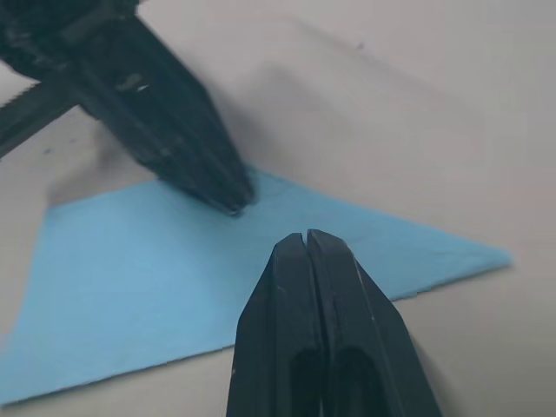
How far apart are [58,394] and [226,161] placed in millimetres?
83

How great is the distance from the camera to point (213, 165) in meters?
0.112

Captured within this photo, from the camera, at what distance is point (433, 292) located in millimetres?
95

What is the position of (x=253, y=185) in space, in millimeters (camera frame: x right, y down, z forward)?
(-9, -8, 125)

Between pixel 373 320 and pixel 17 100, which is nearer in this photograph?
pixel 373 320

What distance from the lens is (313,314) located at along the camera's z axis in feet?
0.207

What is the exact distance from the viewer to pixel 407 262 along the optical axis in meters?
0.097

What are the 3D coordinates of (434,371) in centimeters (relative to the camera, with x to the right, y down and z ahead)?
(4.1, 4.3, 8.8)

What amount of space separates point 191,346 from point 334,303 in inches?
1.99

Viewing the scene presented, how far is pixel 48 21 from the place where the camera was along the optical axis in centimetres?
10.0

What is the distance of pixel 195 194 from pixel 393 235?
7.2 centimetres

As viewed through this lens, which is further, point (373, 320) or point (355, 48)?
point (355, 48)

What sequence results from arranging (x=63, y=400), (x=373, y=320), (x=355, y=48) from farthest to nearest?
(x=355, y=48) > (x=63, y=400) > (x=373, y=320)

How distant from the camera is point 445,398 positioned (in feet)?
0.283

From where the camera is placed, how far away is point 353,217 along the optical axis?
11.1 centimetres

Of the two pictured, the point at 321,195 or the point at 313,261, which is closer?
the point at 313,261

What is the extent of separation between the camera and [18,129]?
4.87 inches

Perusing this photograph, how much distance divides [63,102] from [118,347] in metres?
0.091

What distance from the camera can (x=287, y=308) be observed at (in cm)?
6.3

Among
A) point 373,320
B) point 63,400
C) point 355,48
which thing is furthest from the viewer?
point 355,48

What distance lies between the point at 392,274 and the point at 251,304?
0.151 feet

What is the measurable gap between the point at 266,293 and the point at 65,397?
0.069 meters

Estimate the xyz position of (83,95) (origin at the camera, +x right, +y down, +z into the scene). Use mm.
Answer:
(-65, -37, 111)
